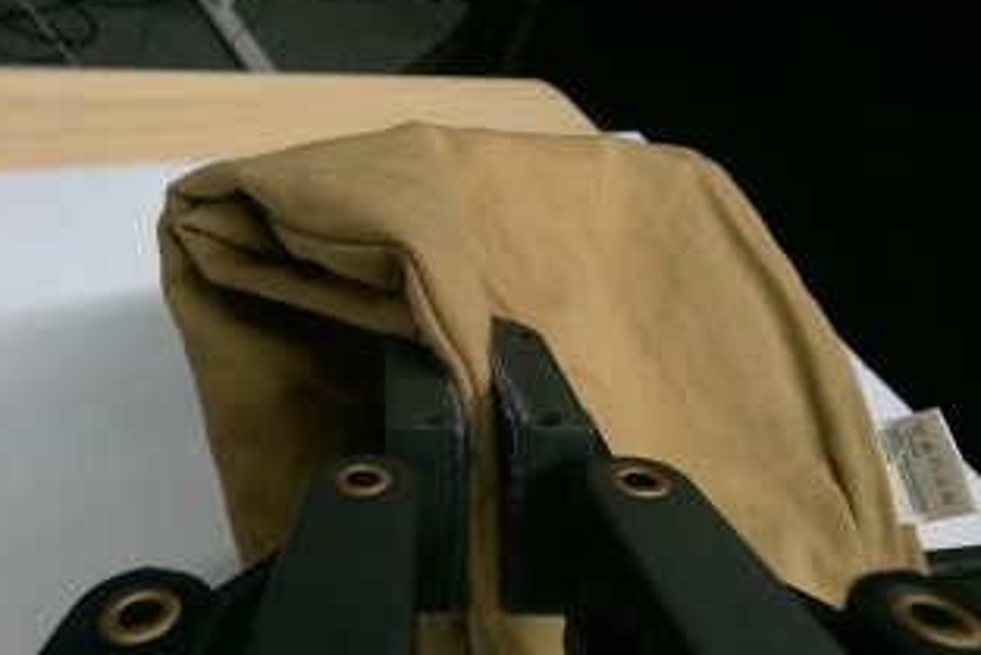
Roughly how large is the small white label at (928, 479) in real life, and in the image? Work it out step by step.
True size ≈ 2.5 cm
Edge pixels: (912, 413), (938, 517)
Apparent size = √((938 − 912)² + (517 − 413)²) = 107 px
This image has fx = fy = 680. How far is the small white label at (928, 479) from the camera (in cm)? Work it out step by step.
Distance = focal length × true size / apparent size = 680 × 2.5 / 107 = 15.9 cm
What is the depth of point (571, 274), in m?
0.17
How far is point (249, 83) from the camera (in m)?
0.42
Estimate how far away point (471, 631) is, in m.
0.09
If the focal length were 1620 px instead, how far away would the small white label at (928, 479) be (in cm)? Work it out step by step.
Distance = focal length × true size / apparent size = 1620 × 2.5 / 107 = 37.9 cm
